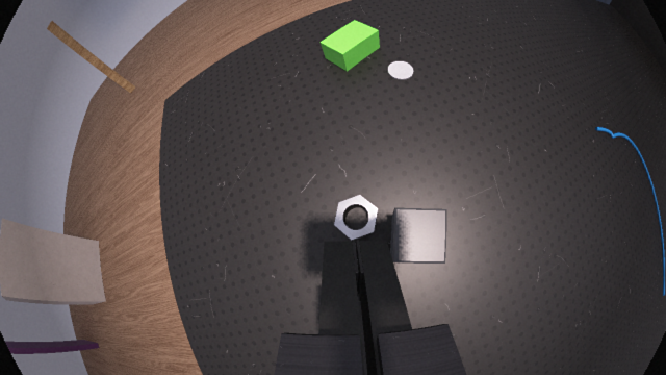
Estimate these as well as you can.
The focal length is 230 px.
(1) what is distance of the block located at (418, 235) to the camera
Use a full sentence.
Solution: From the lens, the block located at (418, 235) is about 0.115 m away.
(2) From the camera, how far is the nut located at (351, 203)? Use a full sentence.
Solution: In this image, the depth of the nut located at (351, 203) is roughly 0.145 m.
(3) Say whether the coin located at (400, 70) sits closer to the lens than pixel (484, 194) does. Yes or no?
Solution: No.
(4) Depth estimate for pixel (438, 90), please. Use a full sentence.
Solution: Pixel (438, 90) appears at a camera distance of 0.168 m.
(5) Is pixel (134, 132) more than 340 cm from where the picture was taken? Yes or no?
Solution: No.
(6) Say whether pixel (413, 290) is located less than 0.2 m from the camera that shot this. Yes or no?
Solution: Yes.
